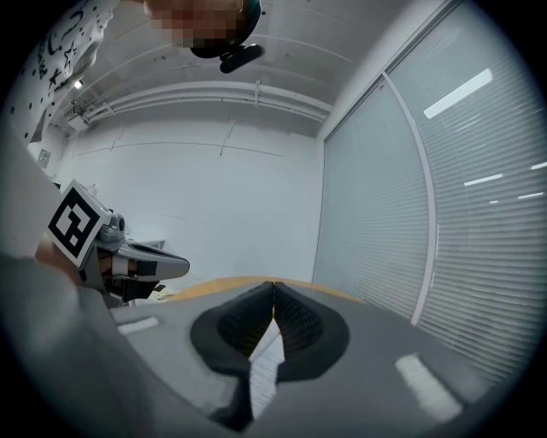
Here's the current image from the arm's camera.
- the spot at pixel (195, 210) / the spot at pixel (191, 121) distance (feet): 4.8
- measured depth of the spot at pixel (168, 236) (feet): 4.6
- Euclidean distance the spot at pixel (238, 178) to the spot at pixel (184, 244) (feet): 3.6
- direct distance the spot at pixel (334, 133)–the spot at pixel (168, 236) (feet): 8.0
